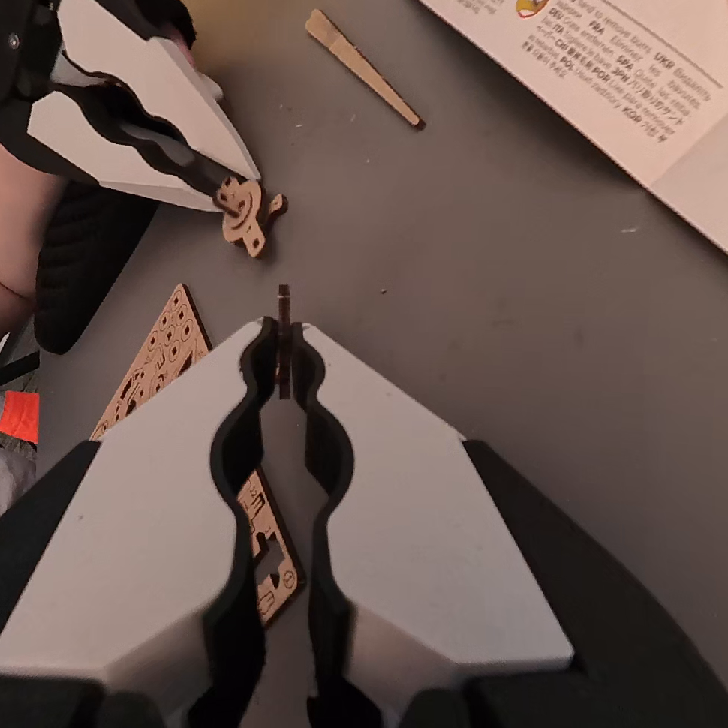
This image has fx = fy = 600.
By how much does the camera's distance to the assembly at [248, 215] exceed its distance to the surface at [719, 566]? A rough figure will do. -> around 12 cm
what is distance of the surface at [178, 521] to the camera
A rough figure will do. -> around 8 cm
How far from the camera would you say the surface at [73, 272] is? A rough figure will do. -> around 36 cm
